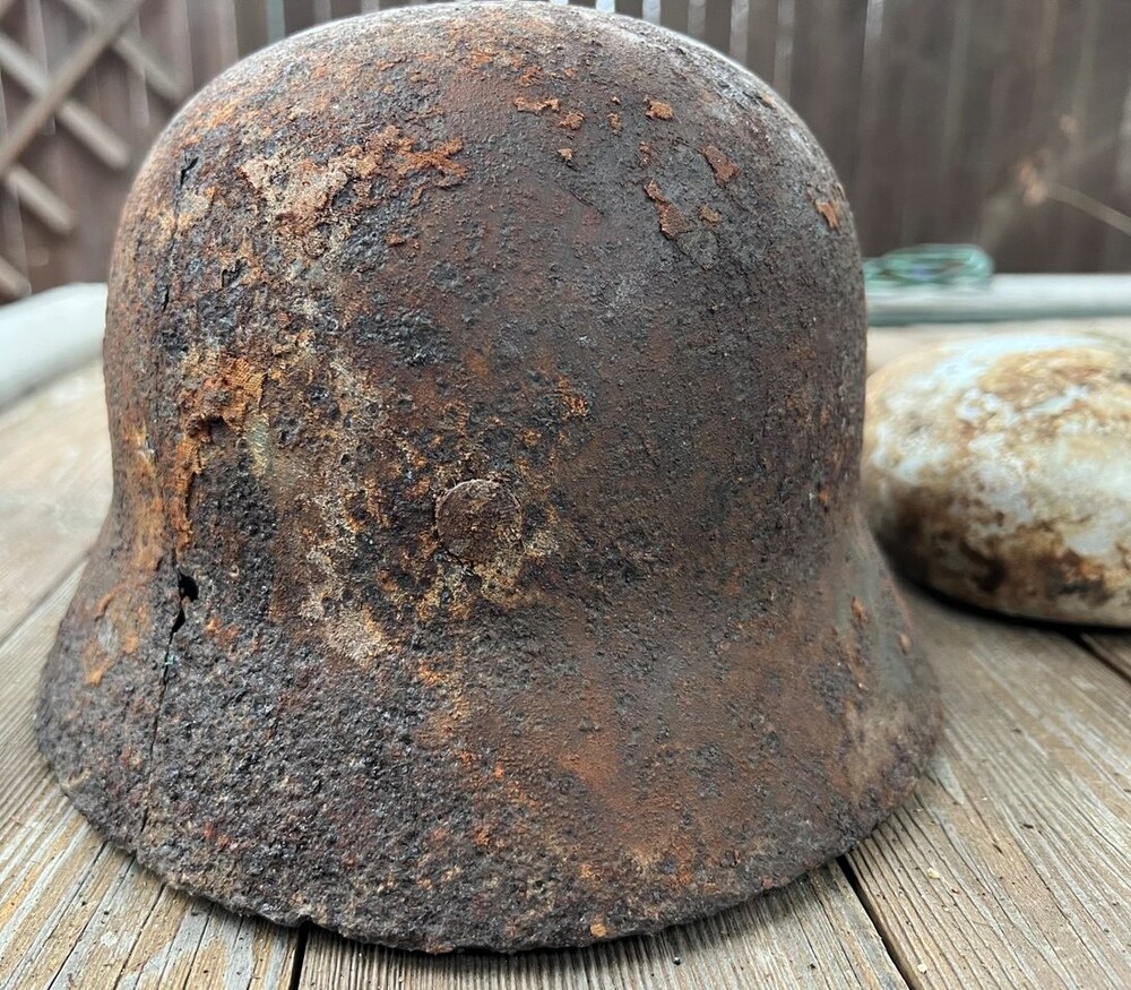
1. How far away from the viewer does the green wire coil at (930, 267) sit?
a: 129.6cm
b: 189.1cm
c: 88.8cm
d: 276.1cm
c
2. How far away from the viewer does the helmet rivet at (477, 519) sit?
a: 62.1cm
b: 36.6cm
b
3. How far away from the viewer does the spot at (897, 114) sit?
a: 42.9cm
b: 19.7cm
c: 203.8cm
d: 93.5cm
d
